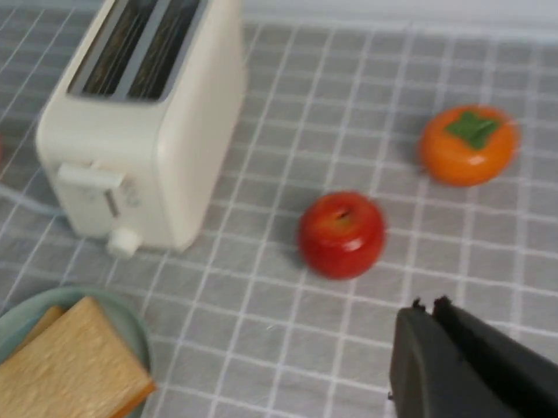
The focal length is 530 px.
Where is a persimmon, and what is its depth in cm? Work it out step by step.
Position in the image: (468, 144)
Edges: (468, 104), (468, 186)
Apparent span = 186 - 104 = 82 px
Real span ≈ 8.0 cm
Distance from the camera = focal length × real span / apparent span = 530 × 8.0 / 82 = 51.7 cm
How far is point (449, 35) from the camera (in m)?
0.654
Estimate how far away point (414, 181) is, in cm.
55.3
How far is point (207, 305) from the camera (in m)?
0.513
